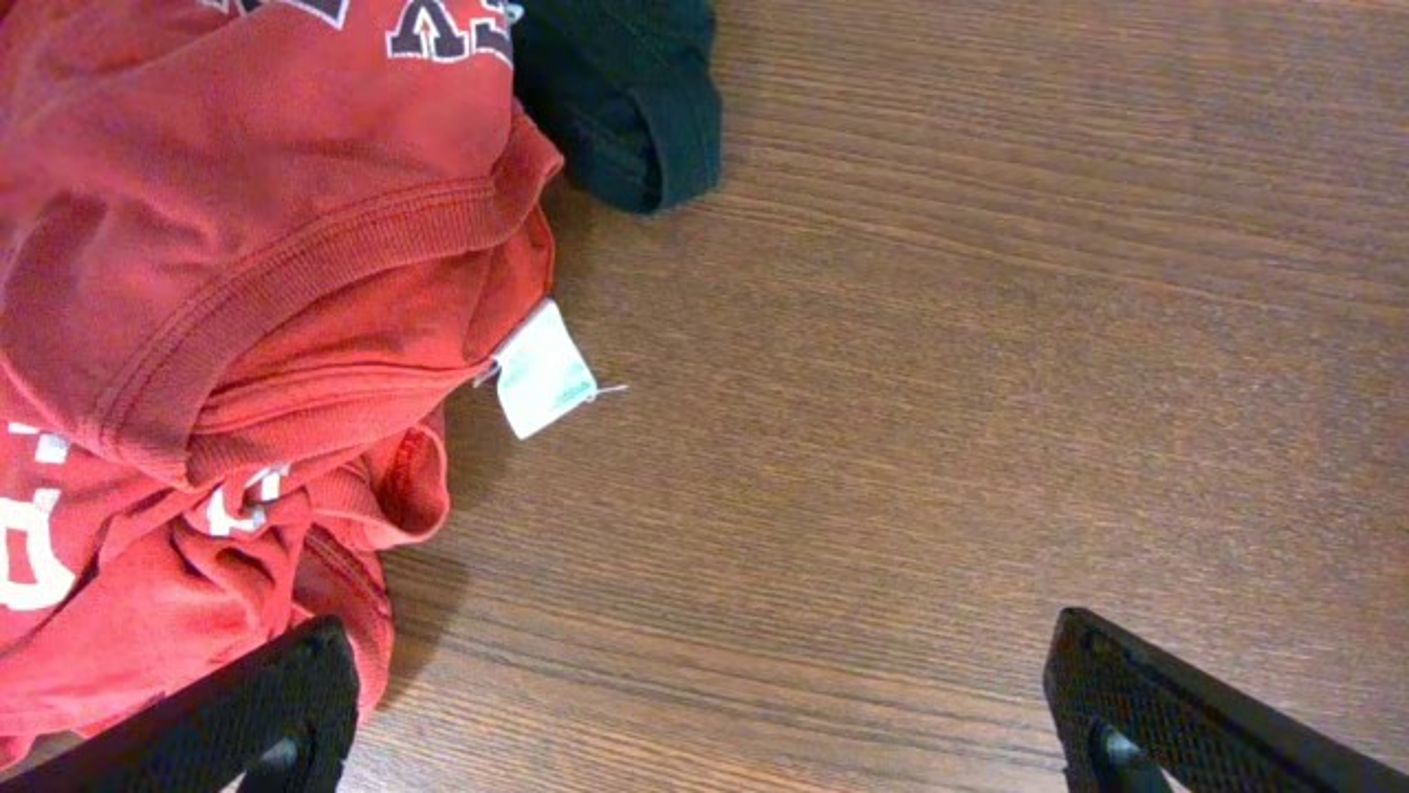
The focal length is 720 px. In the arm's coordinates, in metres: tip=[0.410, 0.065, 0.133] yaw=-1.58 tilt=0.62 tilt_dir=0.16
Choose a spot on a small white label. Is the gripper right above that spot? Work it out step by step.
Small white label: pixel (544, 375)
Where the gripper would land: (750, 568)
Offset right in the image ≈ -0.070 m
Offset up in the image ≈ 0.062 m
Image right, in the arm's axes = (cos(yaw), sin(yaw)) = (cos(-1.58), sin(-1.58)) = (-0.009, -1.000)
Image up, in the arm's axes = (-sin(yaw), cos(yaw)) = (1.000, -0.009)
Move = offset right × image right + offset up × image up = -0.070 × (-0.009, -1.000) + 0.062 × (1.000, -0.009) = (0.063, 0.069) m
Goal = tip + move = (0.410, 0.065) + (0.063, 0.069) = (0.473, 0.134) m
Distance to move = √(0.063² + 0.069²) = 0.093 m
Lined up (within 0.02 m)? 0.093 ≥ 0.02, so no
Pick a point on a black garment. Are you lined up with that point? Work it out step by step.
Black garment: pixel (613, 87)
Where the gripper would land: (750, 568)
Offset right in the image ≈ -0.043 m
Offset up in the image ≈ 0.155 m
Image right, in the arm's axes = (cos(yaw), sin(yaw)) = (cos(-1.58), sin(-1.58)) = (-0.009, -1.000)
Image up, in the arm's axes = (-sin(yaw), cos(yaw)) = (1.000, -0.009)
Move = offset right × image right + offset up × image up = -0.043 × (-0.009, -1.000) + 0.155 × (1.000, -0.009) = (0.155, 0.042) m
Goal = tip + move = (0.410, 0.065) + (0.155, 0.042) = (0.565, 0.107) m
Distance to move = √(0.155² + 0.042²) = 0.161 m
Lined up (within 0.02 m)? 0.161 ≥ 0.02, so no
